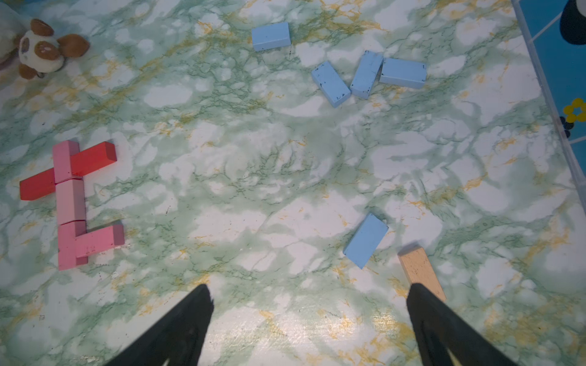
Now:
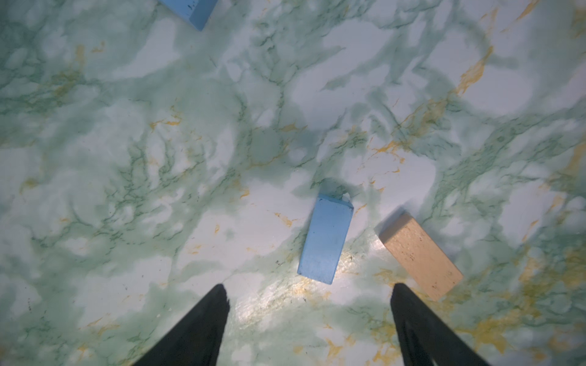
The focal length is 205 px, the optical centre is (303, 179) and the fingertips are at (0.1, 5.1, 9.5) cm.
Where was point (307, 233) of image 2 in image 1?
[354, 234]
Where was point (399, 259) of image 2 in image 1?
[407, 271]
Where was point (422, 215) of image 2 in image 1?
[428, 251]
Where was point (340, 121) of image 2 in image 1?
[393, 178]
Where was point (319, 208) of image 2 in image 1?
[368, 220]
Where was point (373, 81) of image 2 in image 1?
[417, 165]
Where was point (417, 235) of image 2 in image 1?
[423, 258]
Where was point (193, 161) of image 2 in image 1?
[303, 167]
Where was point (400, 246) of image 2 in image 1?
[410, 261]
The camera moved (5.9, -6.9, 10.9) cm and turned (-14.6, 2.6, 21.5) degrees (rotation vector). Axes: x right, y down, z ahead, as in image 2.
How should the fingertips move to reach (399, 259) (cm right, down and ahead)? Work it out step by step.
Match in image 1: (407, 271)
Lens distortion: small
Without the rotation = (407, 271) rotated by (14.6, -2.6, -21.5) degrees = (406, 175)
Disparity in y = 175 - 259 = -84 px
Pixels from centre = 175 - 179 = -4 px
Depth = (focal length × move down - pixels from centre × move ahead) / disparity = (205 × (-6.9) - (-4) × 10.9) / (-84) = (-1414.5 - (-43.6)) / (-84) = -1370.9 / (-84) = 16.3 cm
Right of the camera ≈ 7.6 cm
Down from the camera ≈ 6.0 cm
From the fingertips = (right, down, depth) - fingertips = (7.6, 6.0, 16.3) - (0.1, 5.1, 9.5) = (7.5, 0.9, 6.8) cm
Between the fingers? no
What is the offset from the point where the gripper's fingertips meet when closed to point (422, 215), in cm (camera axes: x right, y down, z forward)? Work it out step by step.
Match in image 1: (428, 251)
Lens distortion: small
Without the rotation = (428, 251) rotated by (14.6, -2.6, -21.5) degrees = (420, 151)
Disparity in y = 151 - 215 = -64 px
Pixels from centre = 151 - 179 = -28 px
Depth = (focal length × move down - pixels from centre × move ahead) / disparity = (205 × (-6.9) - (-28) × 10.9) / (-64) = (-1414.5 - (-305.2)) / (-64) = -1109.3 / (-64) = 17.3 cm
Right of the camera = (x - centre x) × depth / focal length = (422 - 303) × 17.3 / 205 = 10.0 cm
Down from the camera = (y - centre y) × depth / focal length = (215 - 179) × 17.3 / 205 = 3.0 cm
From the fingertips = (right, down, depth) - fingertips = (10.0, 3.0, 17.3) - (0.1, 5.1, 9.5) = (9.9, -2.1, 7.8) cm
Between the fingers? no
